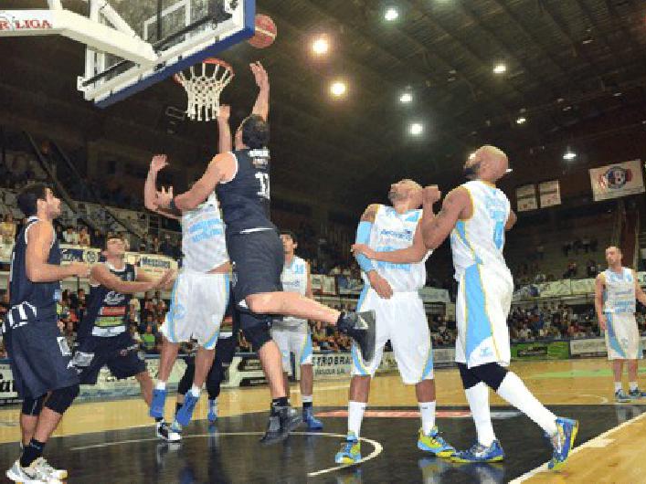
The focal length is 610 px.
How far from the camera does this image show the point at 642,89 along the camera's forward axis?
2590 centimetres

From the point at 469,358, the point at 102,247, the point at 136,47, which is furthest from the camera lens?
the point at 102,247

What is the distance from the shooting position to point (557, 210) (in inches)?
1402

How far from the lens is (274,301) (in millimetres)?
4230

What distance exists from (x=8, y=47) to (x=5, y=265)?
7028 millimetres

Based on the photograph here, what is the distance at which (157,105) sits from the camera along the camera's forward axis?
22.5 m

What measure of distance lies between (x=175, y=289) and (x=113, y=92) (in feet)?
7.16

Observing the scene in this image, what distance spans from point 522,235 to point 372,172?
11499 mm

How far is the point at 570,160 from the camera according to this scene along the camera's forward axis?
31.7 meters

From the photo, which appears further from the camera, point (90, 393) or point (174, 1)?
point (90, 393)

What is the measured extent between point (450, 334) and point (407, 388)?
1850 cm

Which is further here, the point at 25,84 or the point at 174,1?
the point at 25,84

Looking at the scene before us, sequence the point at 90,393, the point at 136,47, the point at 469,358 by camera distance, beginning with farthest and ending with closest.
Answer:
the point at 90,393 > the point at 136,47 > the point at 469,358

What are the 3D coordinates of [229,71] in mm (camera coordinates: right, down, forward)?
(-1347, -2466, 8855)

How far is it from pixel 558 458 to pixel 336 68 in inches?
740

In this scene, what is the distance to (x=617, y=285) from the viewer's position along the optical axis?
890cm

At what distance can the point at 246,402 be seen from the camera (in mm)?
11138

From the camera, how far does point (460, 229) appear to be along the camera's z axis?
4.62 meters

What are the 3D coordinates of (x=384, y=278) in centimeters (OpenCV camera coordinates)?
(51, 30, 511)

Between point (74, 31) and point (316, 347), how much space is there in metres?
16.8

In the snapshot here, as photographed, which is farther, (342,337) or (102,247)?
(342,337)

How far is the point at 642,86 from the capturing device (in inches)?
994

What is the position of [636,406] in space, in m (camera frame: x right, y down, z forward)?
(3.77, 1.99, 7.27)
